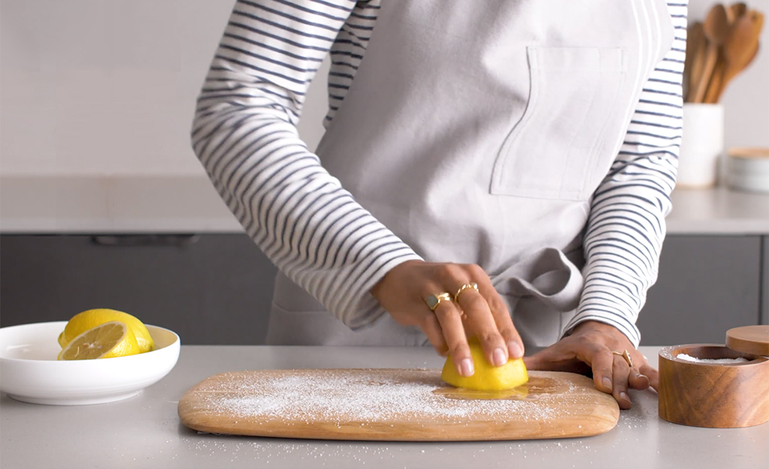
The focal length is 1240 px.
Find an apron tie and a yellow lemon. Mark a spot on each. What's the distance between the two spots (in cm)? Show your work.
Apron tie: pixel (543, 280), depth ~ 114.2 cm
Yellow lemon: pixel (102, 318), depth ~ 96.8 cm
Difference in the image plane ~ 36.7 cm
Depth difference = 114.2 - 96.8 = 17.4 cm
Total distance = sqrt(difference in the image plane**2 + depth difference**2) = sqrt(36.7**2 + 17.4**2) = 40.6 cm
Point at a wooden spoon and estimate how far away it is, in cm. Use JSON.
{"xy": [713, 43], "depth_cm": 213.8}
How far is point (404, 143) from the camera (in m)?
1.132
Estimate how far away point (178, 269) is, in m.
1.824
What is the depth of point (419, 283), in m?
0.979
